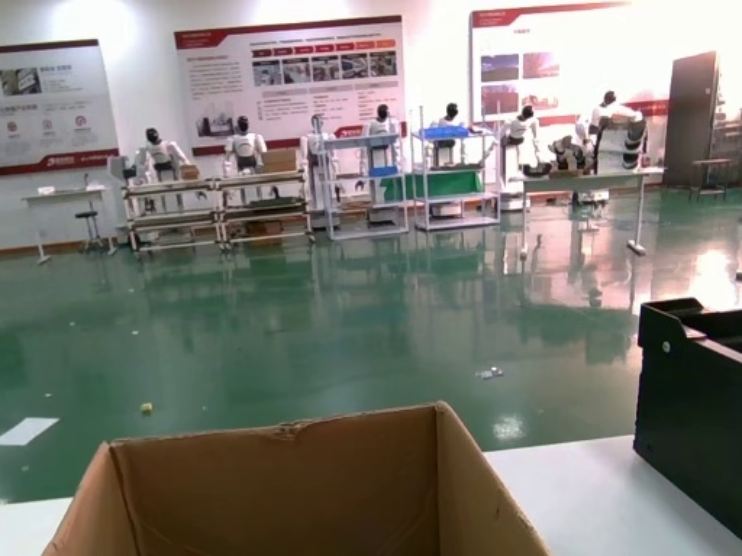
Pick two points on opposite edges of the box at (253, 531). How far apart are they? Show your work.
Physical size ≈ 25.8 cm
Edge pixels: (63, 521), (545, 548)
Apparent size = √((545 − 63)² + (548 − 521)²) = 483 px
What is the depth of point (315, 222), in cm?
666.1
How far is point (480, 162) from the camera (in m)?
6.13
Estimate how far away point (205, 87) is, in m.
6.58
